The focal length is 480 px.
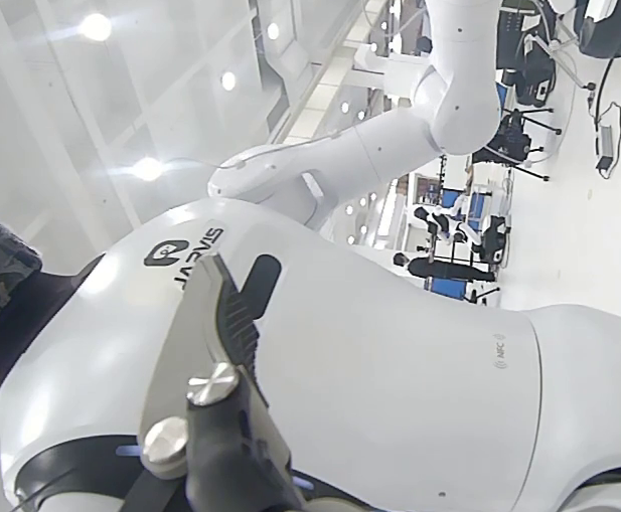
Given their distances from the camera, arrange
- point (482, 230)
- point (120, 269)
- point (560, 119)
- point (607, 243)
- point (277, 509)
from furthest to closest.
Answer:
point (482, 230) > point (560, 119) > point (607, 243) > point (120, 269) > point (277, 509)

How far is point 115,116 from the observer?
167.92 inches

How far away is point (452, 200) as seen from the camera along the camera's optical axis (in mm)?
4103

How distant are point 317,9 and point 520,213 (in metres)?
4.01

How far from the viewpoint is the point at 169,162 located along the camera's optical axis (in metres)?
4.83

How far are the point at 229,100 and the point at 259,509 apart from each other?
5503mm

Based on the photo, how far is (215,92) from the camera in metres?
5.08

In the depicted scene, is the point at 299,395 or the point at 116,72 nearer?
the point at 299,395

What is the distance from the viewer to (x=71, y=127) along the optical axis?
396.8 cm

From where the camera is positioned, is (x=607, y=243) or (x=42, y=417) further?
(x=607, y=243)

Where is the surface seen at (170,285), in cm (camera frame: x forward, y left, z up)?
(42.6, 10.5, -2.3)

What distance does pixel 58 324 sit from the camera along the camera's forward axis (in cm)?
46.5

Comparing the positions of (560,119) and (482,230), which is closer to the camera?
(560,119)

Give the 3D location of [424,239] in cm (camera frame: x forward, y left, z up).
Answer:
(429.4, -106.2, 14.2)

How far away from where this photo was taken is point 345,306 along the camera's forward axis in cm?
45.7

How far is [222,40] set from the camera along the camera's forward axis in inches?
195.54

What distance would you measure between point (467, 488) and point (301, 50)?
615.5cm

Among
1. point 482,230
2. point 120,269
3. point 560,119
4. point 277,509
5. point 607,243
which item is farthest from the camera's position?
point 482,230

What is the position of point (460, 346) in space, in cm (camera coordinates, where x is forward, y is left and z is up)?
(44.9, -14.6, -8.8)

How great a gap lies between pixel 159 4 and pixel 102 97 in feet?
3.12

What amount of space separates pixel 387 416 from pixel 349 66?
604.2cm

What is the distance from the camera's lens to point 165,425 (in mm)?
90

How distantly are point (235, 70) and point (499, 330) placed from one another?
17.062ft
